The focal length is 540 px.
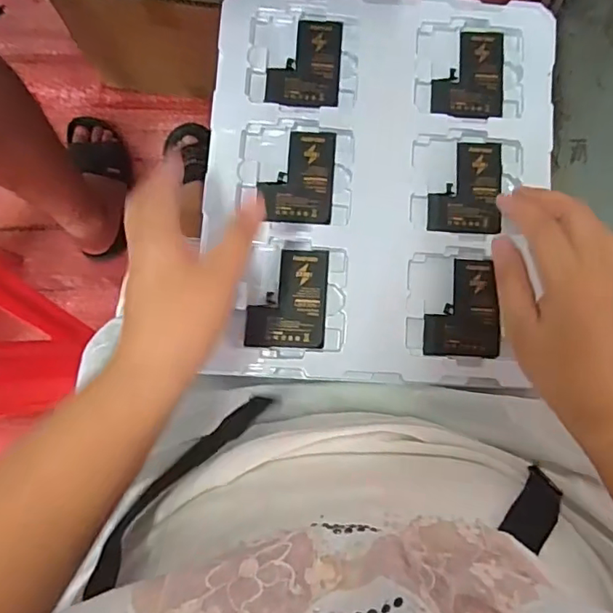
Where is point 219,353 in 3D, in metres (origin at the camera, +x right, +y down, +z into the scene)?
(-0.064, 0.034, 0.420)

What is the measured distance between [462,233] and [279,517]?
0.839 ft

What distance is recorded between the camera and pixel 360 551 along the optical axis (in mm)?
212

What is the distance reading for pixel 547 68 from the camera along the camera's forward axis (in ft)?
1.395

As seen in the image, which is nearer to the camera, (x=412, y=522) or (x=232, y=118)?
(x=412, y=522)

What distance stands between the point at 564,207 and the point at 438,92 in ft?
0.601

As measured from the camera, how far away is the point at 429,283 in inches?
16.63

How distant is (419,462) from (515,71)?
32.8 centimetres

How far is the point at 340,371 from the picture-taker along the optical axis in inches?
16.37

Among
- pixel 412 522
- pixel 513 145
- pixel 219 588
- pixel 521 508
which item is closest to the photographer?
pixel 219 588

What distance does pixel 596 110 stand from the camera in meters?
0.989

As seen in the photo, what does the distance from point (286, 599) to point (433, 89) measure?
0.387 m

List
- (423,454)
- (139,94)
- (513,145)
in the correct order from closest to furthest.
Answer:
(423,454) < (513,145) < (139,94)

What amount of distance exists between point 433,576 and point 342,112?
34.8 cm

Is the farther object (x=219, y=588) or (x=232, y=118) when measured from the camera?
(x=232, y=118)

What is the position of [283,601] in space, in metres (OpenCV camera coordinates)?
(-0.007, 0.098, 0.191)

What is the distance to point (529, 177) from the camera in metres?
0.423

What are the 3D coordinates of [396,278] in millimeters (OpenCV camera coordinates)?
(72, -22, 421)

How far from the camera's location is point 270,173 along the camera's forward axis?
0.436m

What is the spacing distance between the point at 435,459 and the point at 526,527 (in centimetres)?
6.1

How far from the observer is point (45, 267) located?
1030mm

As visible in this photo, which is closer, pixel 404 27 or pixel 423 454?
pixel 423 454

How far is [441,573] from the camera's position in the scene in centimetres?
20.7
